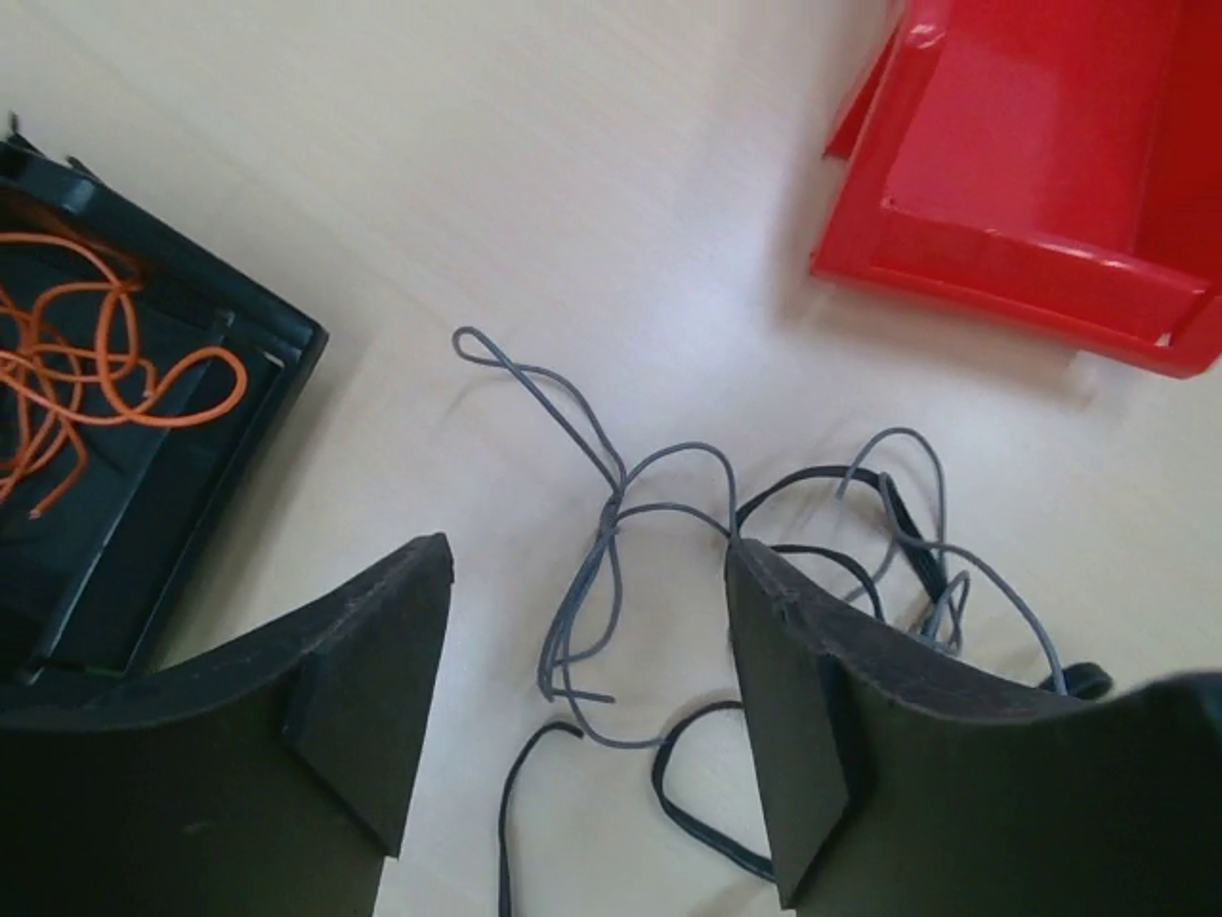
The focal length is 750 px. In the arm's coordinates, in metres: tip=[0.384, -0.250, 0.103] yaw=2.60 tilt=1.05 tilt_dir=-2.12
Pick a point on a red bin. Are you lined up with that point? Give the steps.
Red bin: pixel (1028, 144)
Where the gripper would land if it went straight down: (596, 565)
Offset right in the picture ≈ 0.146 m
Offset up in the picture ≈ 0.141 m
Picture right, in the arm's axes = (cos(yaw), sin(yaw)) = (cos(2.60), sin(2.60)) = (-0.857, 0.516)
Picture up, in the arm's axes = (-sin(yaw), cos(yaw)) = (-0.516, -0.857)
Move = offset right * picture right + offset up * picture up = 0.146 * (-0.857, 0.516) + 0.141 * (-0.516, -0.857) = (-0.198, -0.046) m
New position = tip + move = (0.384, -0.250) + (-0.198, -0.046) = (0.186, -0.296) m
Distance to move = sqrt((-0.198)^2 + (-0.046)^2) = 0.203 m
Lined up (within 0.02 m)? 0.203 >= 0.02, so no
